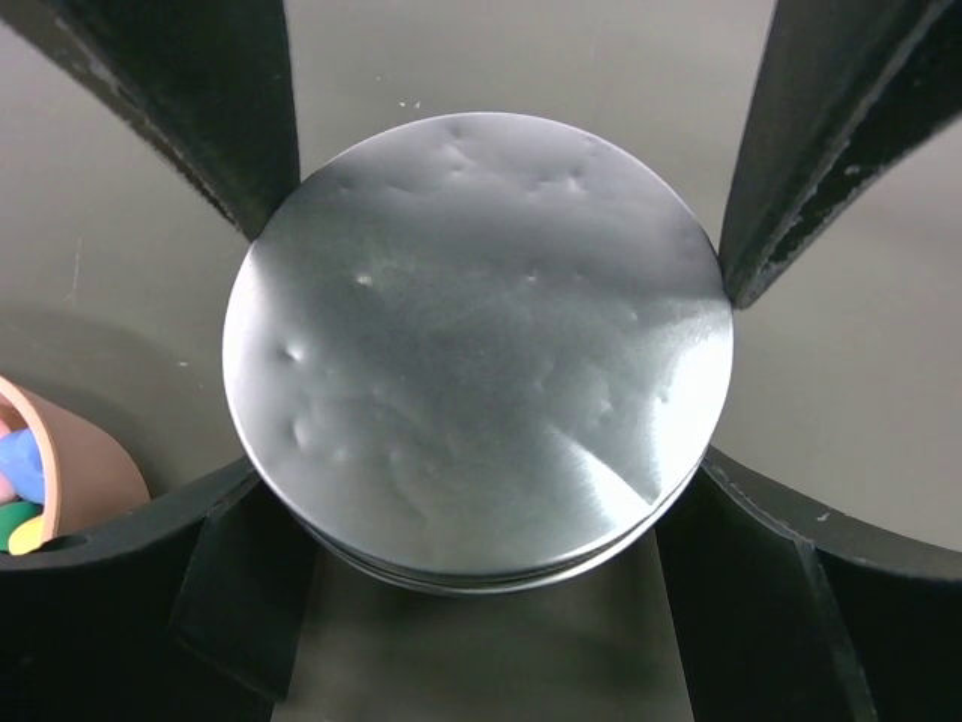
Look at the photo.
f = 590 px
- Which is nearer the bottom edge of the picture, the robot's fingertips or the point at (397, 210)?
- The robot's fingertips
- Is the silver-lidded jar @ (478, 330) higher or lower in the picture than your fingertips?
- Higher
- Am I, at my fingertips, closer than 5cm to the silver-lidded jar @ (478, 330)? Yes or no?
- No
